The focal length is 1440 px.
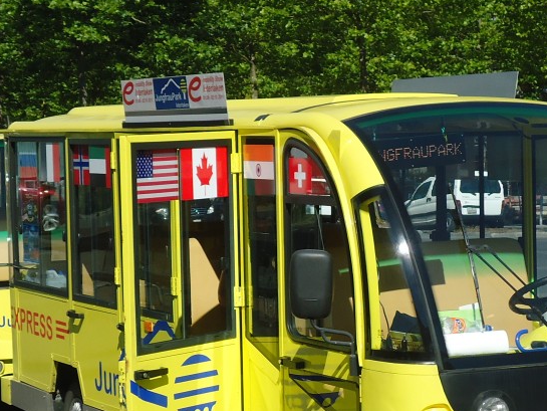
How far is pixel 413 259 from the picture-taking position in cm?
643

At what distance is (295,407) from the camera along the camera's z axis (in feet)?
23.3

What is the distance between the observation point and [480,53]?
165 feet

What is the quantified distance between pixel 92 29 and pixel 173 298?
27048 millimetres

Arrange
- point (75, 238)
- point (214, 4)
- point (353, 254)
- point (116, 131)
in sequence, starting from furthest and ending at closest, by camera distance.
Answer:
point (214, 4) → point (75, 238) → point (116, 131) → point (353, 254)

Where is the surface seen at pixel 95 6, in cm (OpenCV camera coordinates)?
(-423, -473, 3465)

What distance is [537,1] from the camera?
4952 centimetres

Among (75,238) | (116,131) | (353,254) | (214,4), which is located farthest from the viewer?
(214,4)

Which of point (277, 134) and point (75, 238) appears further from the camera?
point (75, 238)

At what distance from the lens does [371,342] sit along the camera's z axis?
21.1 feet

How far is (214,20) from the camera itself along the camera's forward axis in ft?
125

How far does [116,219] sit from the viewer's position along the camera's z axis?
7749mm

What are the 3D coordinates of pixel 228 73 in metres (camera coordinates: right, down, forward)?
(-1.45, -4.24, 46.74)

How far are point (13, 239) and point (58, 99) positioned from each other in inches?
1266

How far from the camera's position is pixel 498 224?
23.6 ft

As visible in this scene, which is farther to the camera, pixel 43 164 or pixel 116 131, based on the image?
pixel 43 164

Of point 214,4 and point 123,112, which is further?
point 214,4

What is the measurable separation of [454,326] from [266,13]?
38.6m

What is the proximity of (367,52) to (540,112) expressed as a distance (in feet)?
117

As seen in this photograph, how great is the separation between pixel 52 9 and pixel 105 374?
1040 inches

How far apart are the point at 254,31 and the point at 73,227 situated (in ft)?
119

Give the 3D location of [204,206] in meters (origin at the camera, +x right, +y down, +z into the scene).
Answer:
(-0.37, 0.01, 7.73)

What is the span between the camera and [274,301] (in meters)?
7.38
